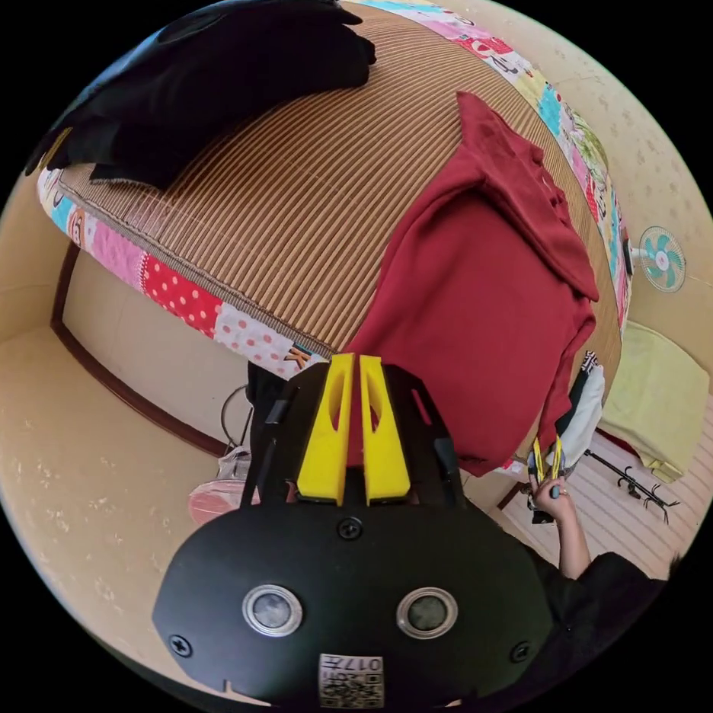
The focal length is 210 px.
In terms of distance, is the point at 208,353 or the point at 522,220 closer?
the point at 522,220

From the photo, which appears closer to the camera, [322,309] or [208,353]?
[322,309]

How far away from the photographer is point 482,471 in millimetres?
429

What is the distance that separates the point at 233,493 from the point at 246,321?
1.554 ft

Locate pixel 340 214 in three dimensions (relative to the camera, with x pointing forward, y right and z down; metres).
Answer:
(0.211, -0.019, -0.159)

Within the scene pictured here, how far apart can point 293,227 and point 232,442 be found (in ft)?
3.83

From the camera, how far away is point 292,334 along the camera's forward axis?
0.23m

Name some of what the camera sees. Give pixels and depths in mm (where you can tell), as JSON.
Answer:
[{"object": "striped bamboo mat", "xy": [295, 194], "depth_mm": 193}, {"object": "red long sleeve", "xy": [478, 316]}]

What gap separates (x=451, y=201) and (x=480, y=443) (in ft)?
1.44

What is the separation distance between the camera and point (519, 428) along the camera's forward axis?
0.39 meters

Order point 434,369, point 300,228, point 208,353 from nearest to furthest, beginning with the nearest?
1. point 300,228
2. point 434,369
3. point 208,353

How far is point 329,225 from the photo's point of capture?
21.2 cm

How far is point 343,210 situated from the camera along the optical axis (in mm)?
210

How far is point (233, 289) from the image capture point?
202mm

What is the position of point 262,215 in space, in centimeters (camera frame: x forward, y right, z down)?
(19.1, -10.2, -15.3)

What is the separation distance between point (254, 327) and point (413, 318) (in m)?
0.19

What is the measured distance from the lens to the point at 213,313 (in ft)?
0.69

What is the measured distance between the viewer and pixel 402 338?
0.882 feet
